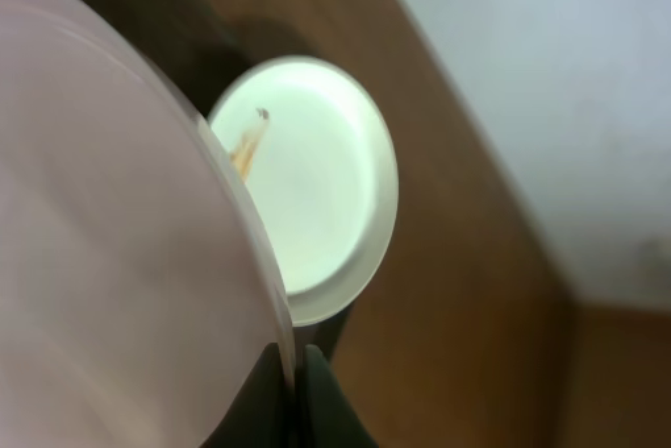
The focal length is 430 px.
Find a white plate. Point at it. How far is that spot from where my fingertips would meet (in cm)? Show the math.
Where the fingertips would meet: pixel (290, 366), depth: about 9.5 cm
White plate: pixel (296, 119), depth: about 32.1 cm
Ahead = object depth - fingertip depth = 32.1 - 9.5 = 22.6 cm
Right of the fingertips: about 0.5 cm
Down from the fingertips: about -10.2 cm
Total distance = sqrt(ahead^2 + right^2 + down^2) = sqrt(22.6^2 + 0.5^2 + (-10.2)^2) = 24.8 cm
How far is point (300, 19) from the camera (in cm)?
35.9
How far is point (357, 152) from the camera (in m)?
0.364
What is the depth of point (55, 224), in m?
0.122
